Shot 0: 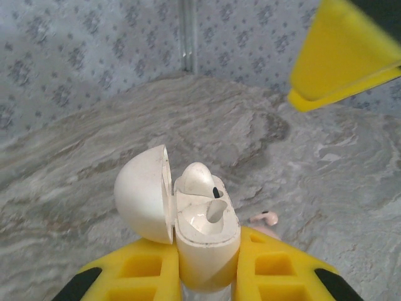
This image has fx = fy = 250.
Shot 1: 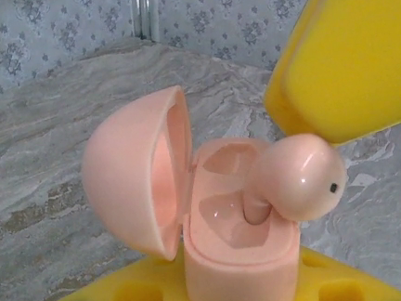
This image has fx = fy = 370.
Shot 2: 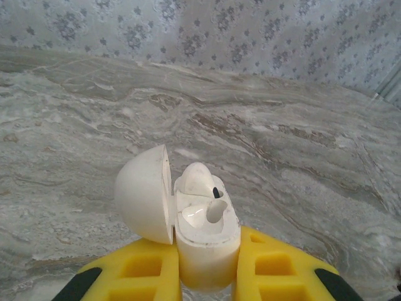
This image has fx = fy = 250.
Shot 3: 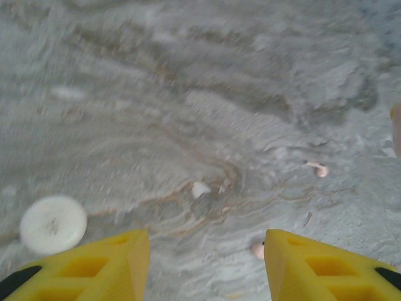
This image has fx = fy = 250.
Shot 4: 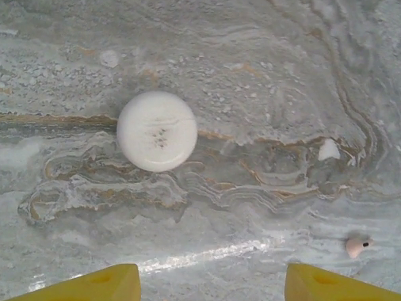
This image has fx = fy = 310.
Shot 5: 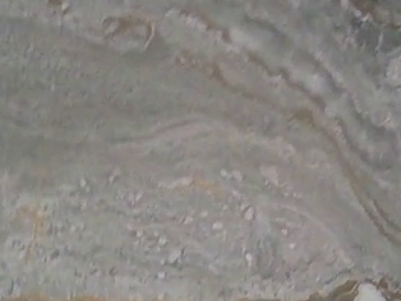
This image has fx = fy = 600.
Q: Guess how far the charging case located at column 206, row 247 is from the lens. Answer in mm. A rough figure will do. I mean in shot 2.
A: Around 67 millimetres.
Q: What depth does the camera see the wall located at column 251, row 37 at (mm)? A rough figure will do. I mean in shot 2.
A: Around 544 millimetres.
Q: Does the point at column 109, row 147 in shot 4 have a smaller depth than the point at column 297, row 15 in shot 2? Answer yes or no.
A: Yes.
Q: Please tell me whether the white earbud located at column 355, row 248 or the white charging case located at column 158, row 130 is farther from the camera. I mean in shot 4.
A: The white earbud.
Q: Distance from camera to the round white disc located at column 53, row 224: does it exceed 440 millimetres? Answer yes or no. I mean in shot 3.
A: No.
